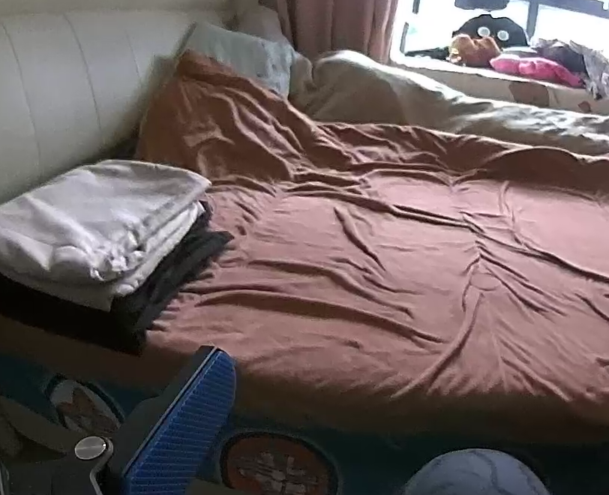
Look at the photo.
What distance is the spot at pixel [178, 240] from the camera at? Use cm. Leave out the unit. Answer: 59.1
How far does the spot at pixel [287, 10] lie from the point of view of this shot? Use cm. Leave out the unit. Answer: 181.7
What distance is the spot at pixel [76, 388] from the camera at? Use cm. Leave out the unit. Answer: 56.9
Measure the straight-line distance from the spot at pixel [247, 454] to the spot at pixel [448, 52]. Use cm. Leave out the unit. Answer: 216.0
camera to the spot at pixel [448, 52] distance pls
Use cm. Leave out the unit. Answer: 212.3
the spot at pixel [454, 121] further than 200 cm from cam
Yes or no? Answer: No
